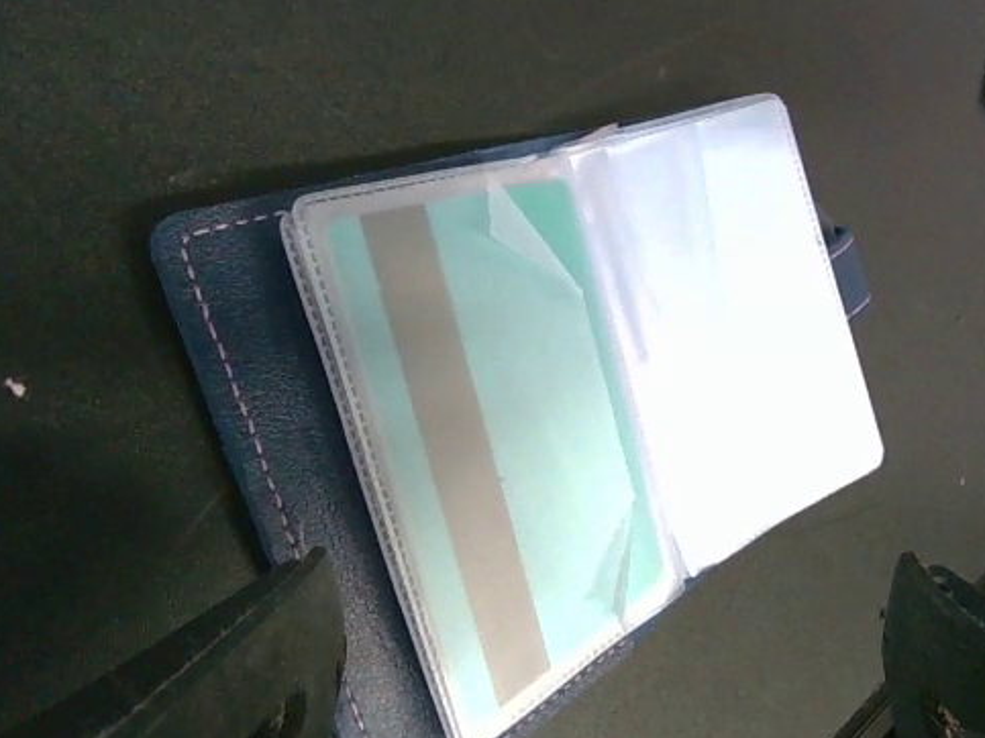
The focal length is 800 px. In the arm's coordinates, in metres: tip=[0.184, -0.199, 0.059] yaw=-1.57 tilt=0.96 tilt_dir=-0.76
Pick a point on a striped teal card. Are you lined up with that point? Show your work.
Striped teal card: at (506, 425)
Spot straight below the gripper: (423, 574)
Offset right in the image ≈ 0.015 m
Offset up in the image ≈ 0.024 m
Image right, in the arm's axes = (cos(yaw), sin(yaw)) = (cos(-1.57), sin(-1.57)) = (0.001, -1.000)
Image up, in the arm's axes = (-sin(yaw), cos(yaw)) = (1.000, 0.001)
Move = offset right × image right + offset up × image up = 0.015 × (0.001, -1.000) + 0.024 × (1.000, 0.001) = (0.024, -0.015) m
Goal = tip + move = (0.184, -0.199) + (0.024, -0.015) = (0.208, -0.214) m
Length of the move = √(0.024² + (-0.015)²) = 0.028 m
Lined up (within 0.02 m)? 0.028 ≥ 0.02, so no
